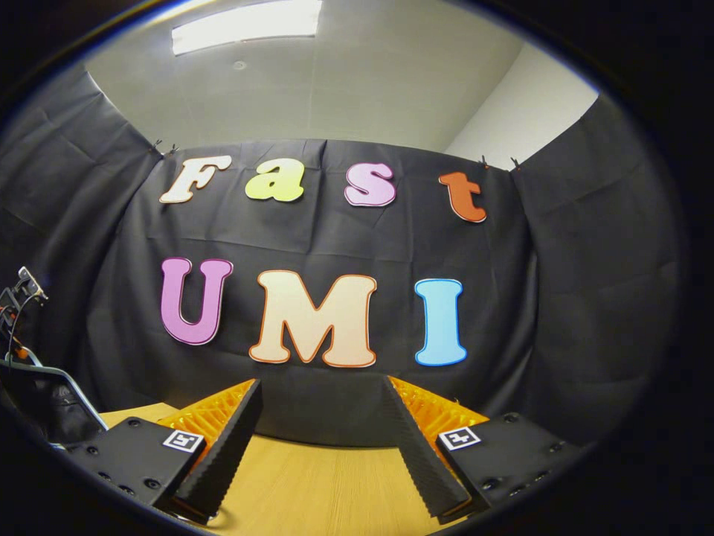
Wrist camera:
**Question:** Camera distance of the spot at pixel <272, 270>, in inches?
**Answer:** Approximately 26.0in.

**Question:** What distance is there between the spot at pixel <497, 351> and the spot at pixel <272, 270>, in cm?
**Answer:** Just about 79.3cm.

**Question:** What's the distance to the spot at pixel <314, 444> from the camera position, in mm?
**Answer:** Close to 512mm.

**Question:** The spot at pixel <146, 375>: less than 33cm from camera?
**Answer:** No

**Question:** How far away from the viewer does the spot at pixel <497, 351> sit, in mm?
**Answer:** Maybe 667mm.

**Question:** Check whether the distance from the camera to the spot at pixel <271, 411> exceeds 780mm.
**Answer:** No

